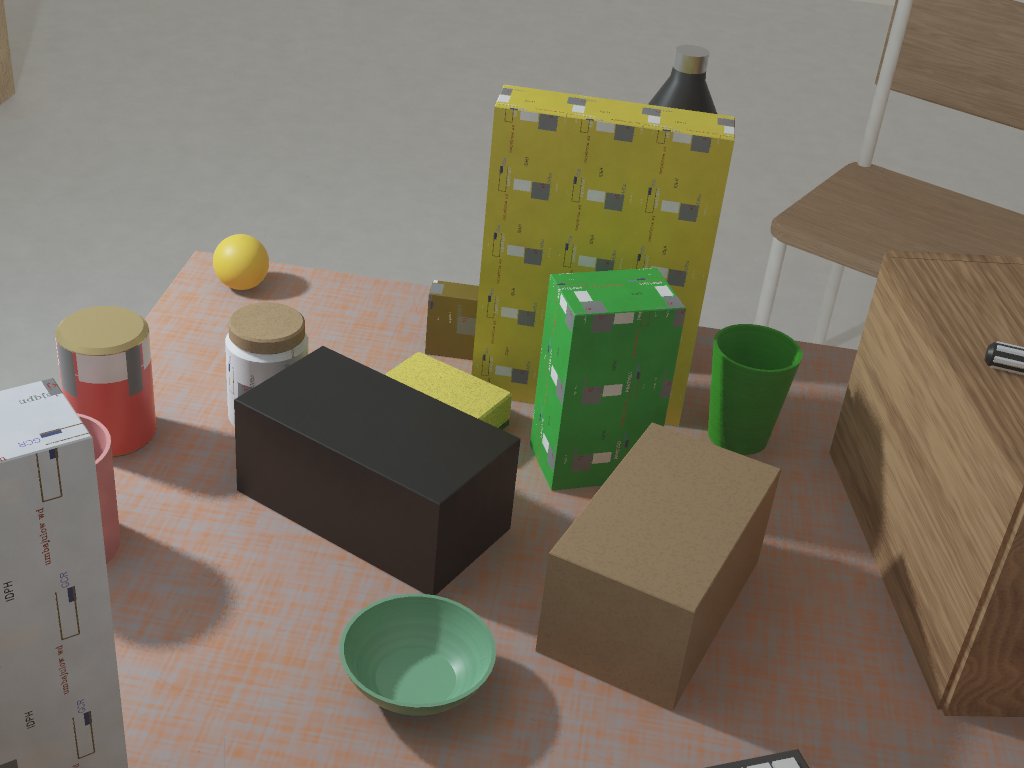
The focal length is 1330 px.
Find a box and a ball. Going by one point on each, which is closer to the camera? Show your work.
Box: pixel (376, 467), depth: about 99.4 cm
Ball: pixel (241, 262), depth: about 133.5 cm
Comparison: 99.4 < 133.5
Closer: box
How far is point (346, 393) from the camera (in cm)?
107.1
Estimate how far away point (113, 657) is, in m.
0.74
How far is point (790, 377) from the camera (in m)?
1.16
